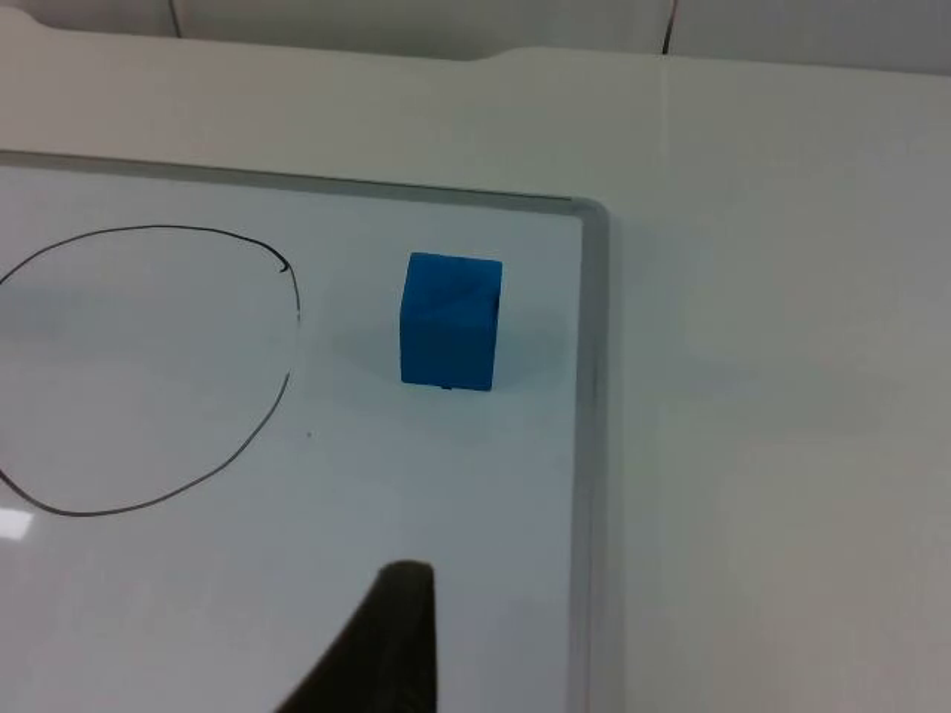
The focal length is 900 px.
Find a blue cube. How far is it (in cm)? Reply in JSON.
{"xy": [450, 293], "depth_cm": 45.3}
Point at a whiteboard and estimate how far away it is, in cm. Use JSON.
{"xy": [153, 342], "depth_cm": 49.8}
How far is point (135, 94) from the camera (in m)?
0.66
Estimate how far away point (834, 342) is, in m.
0.51
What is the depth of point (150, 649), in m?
0.38
